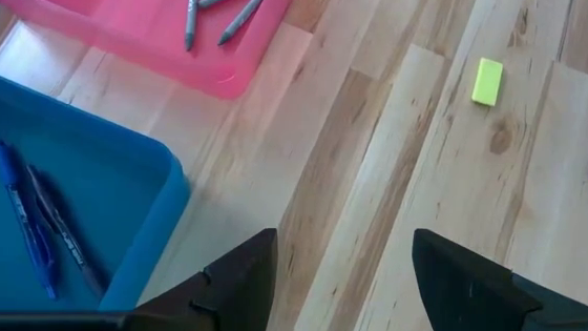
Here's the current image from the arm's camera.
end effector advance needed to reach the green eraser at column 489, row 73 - 24.3 cm
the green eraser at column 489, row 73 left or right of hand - right
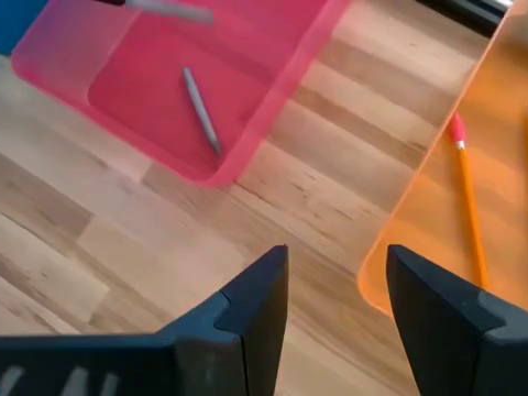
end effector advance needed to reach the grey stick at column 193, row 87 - 23.8 cm
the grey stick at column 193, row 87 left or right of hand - left
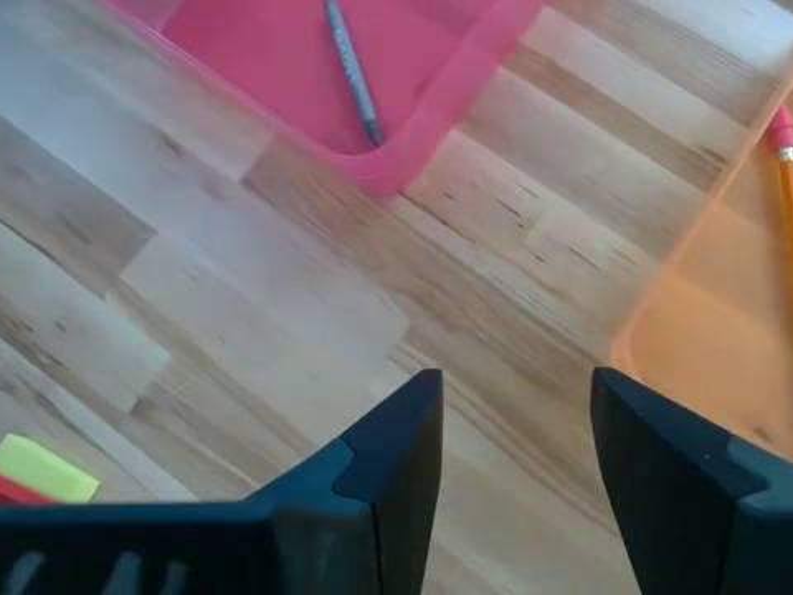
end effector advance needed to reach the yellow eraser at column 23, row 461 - 11.3 cm
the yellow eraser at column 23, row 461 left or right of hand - left
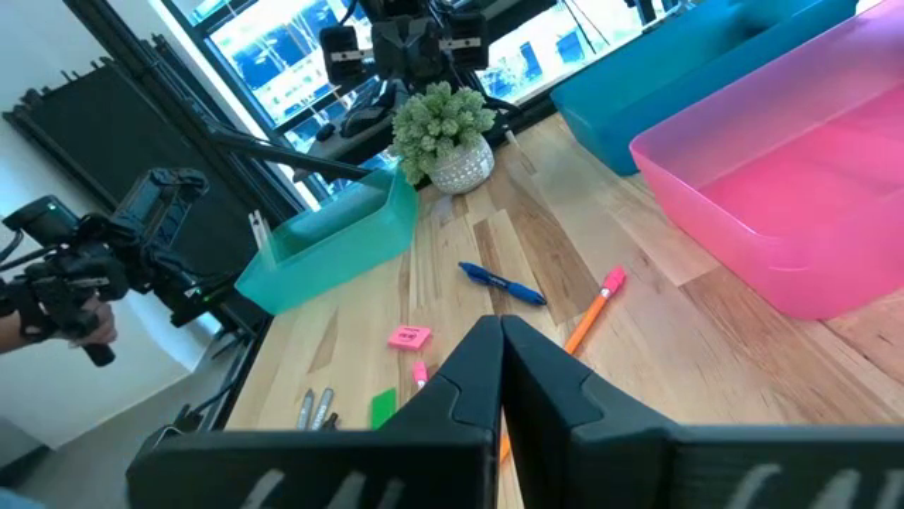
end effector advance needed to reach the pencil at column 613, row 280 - 22.0 cm
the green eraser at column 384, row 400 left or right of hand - left
